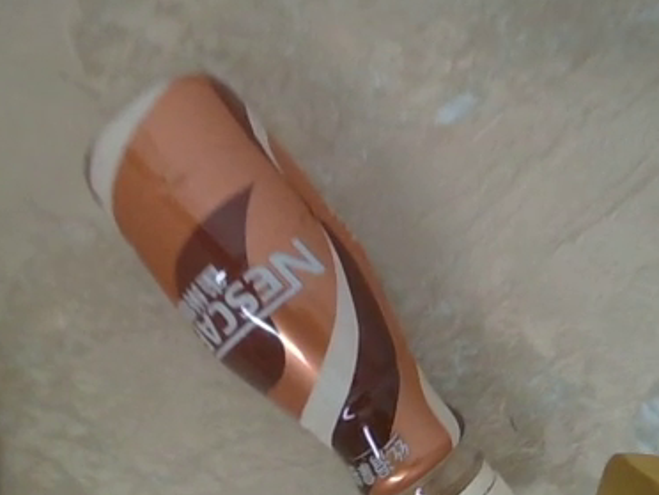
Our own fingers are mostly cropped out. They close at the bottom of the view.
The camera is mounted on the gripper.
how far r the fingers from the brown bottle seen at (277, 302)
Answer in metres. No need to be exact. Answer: roughly 0.10 m
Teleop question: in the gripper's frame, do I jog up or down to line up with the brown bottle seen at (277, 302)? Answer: down
